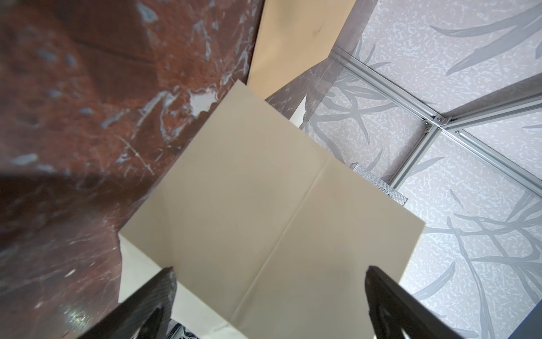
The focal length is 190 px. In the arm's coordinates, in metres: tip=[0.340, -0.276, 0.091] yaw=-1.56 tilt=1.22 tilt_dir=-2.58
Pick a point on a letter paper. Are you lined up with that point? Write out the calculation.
Letter paper: pixel (263, 211)
Spot straight below the gripper: (196, 217)
Error right in the image ~ 0.022 m
Error up in the image ~ -0.008 m (as if seen from straight overhead; perspective puts the point's pixel above the landing spot)
Image right, in the arm's axes = (cos(yaw), sin(yaw)) = (cos(-1.56), sin(-1.56)) = (0.011, -1.000)
Image up, in the arm's axes = (-sin(yaw), cos(yaw)) = (1.000, 0.011)
Move = error right * image right + error up * image up = 0.022 * (0.011, -1.000) + (-0.008) * (1.000, 0.011) = (-0.008, -0.022) m
Goal = tip + move = (0.340, -0.276) + (-0.008, -0.022) = (0.332, -0.298) m
Distance to move = sqrt((-0.008)**2 + (-0.022)**2) = 0.023 m
Lined up (within 0.02 m)? 0.023 >= 0.02, so no
